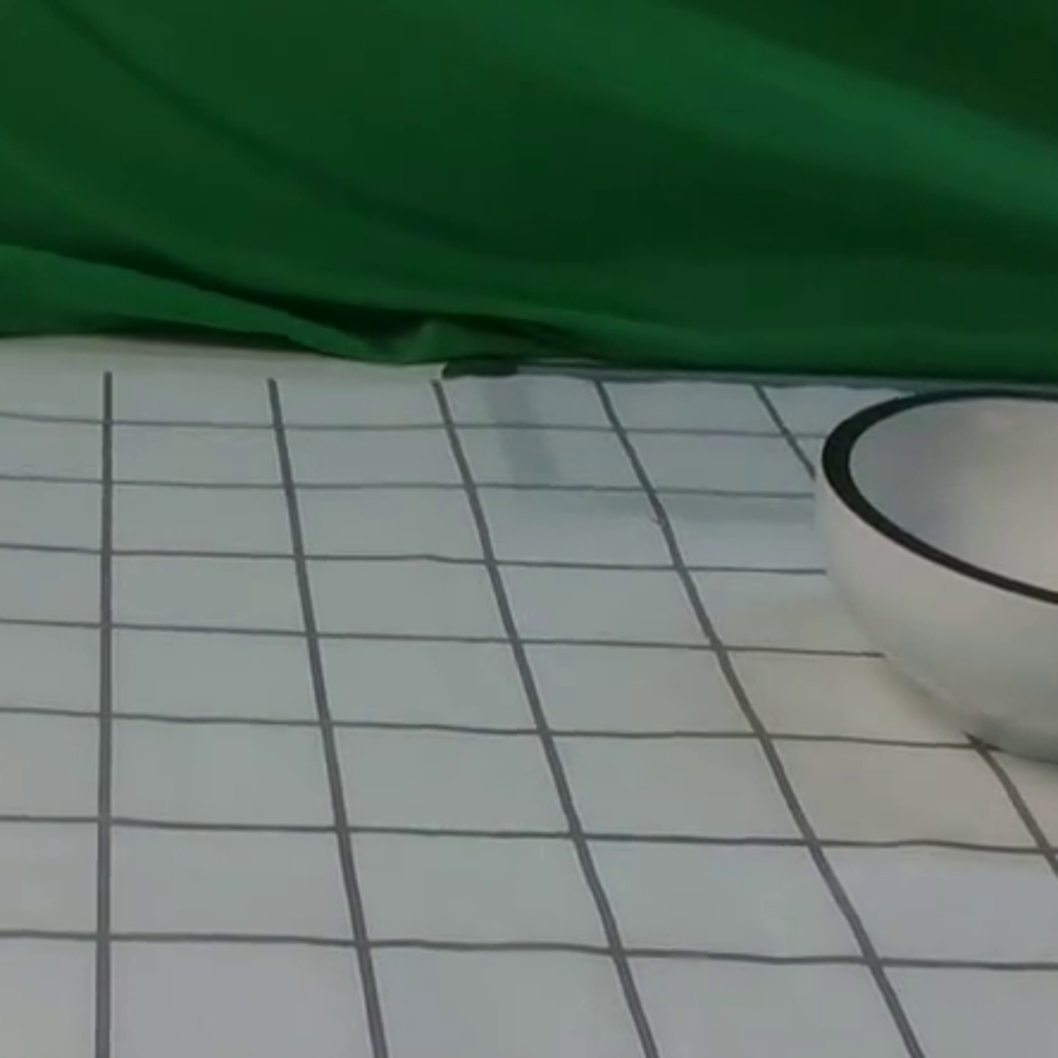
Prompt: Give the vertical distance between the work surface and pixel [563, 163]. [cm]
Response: 5.9 cm.

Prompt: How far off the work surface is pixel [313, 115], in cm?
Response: 6.8 cm.

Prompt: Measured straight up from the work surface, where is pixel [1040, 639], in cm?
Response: 4.2 cm.

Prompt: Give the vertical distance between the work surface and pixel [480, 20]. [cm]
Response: 9.7 cm.

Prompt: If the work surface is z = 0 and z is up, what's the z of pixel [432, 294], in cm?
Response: 1.8 cm.

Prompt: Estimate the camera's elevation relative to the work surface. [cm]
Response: 23.9 cm.

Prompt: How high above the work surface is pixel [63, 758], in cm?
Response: 0.0 cm.

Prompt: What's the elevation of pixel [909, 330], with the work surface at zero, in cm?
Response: 1.5 cm.

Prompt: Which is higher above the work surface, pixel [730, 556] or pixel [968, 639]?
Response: Pixel [968, 639].

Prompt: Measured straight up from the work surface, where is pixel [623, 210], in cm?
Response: 4.6 cm.

